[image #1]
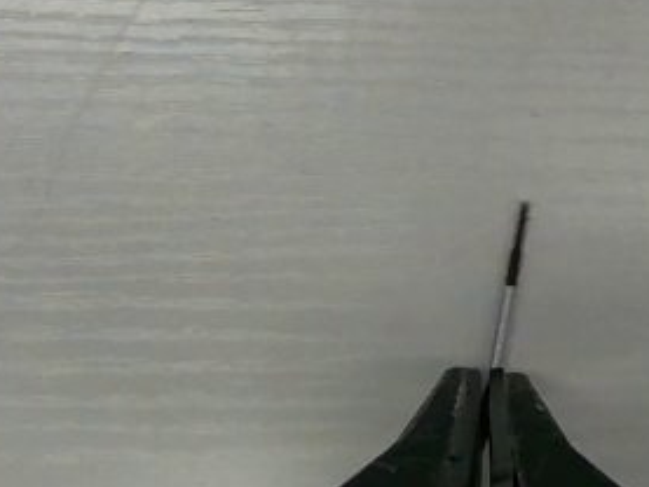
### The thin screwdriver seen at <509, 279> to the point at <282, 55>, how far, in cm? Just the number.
5.0

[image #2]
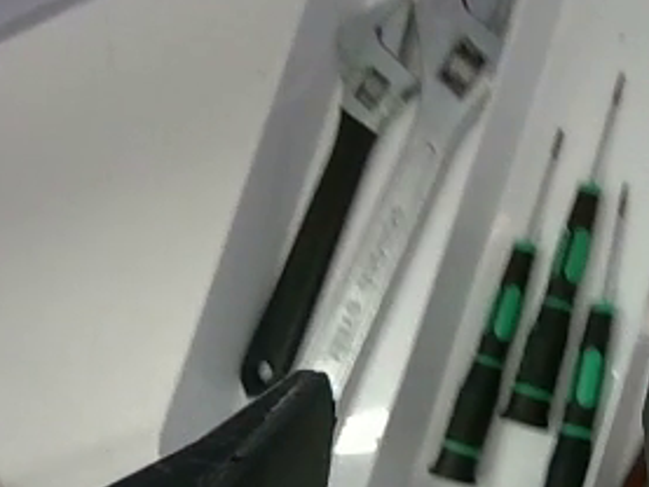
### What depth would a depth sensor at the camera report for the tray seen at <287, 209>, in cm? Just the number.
42.6

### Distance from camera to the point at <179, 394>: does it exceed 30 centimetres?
yes

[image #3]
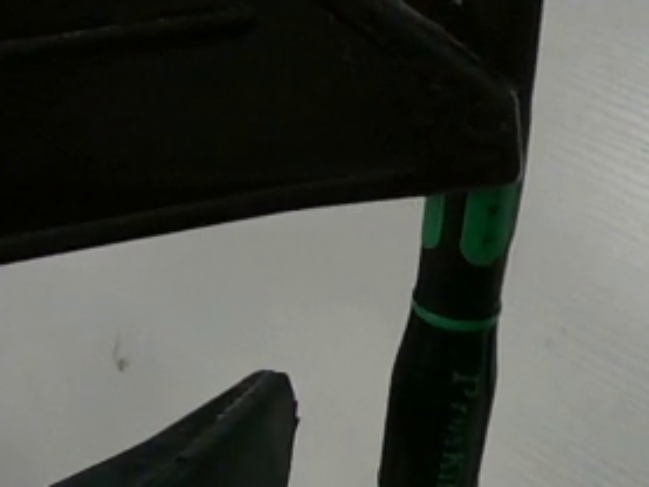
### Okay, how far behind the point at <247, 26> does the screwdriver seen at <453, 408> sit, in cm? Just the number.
2.7

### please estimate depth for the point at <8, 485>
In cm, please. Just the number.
54.4

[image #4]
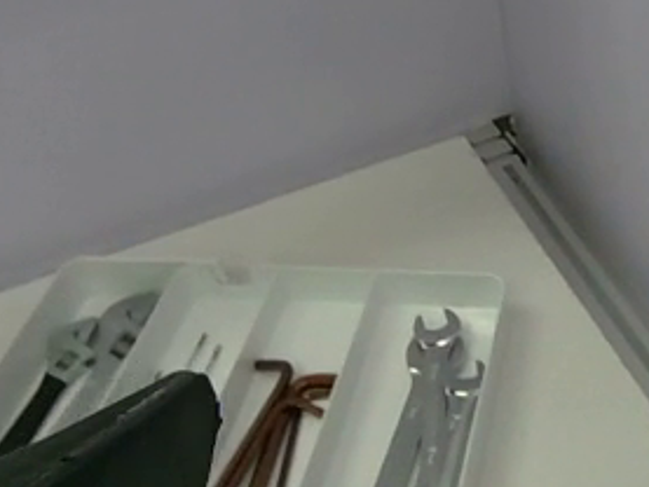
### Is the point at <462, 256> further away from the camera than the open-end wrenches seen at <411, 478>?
yes

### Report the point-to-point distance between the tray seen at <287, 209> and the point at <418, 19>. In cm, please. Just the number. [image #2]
10.3

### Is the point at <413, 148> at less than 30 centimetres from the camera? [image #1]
yes

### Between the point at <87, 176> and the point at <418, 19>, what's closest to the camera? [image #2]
point at <418, 19>

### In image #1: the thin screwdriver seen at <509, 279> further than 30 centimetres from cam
no

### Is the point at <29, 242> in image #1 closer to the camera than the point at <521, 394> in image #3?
yes

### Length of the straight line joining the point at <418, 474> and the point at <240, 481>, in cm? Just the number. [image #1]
6.0

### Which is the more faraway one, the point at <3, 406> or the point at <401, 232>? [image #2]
point at <3, 406>

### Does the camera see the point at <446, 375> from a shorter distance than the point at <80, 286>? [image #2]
yes

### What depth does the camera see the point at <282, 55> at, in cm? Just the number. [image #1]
14.5

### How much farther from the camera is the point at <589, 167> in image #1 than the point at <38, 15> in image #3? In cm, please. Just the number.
3.3

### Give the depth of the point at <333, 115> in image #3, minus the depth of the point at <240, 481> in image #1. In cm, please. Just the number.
-3.8

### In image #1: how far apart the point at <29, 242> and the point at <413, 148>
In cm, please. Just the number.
6.0

